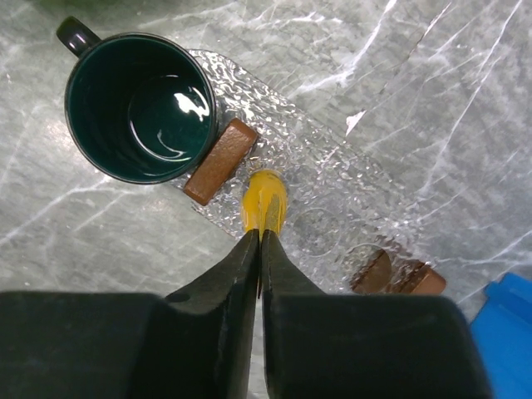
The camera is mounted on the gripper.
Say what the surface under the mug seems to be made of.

Grey marble or marble-look material

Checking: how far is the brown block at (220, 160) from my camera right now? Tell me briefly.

The depth is 0.207 m.

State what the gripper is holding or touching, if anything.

The gripper's tips are at a small yellow, rounded object.

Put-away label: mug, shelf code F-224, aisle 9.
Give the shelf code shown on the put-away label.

F-224

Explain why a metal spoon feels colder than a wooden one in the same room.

Metal conducts heat away from your hand faster than wood does.

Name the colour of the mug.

The mug is dark green.

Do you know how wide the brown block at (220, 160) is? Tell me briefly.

Roughly 0.019 m.

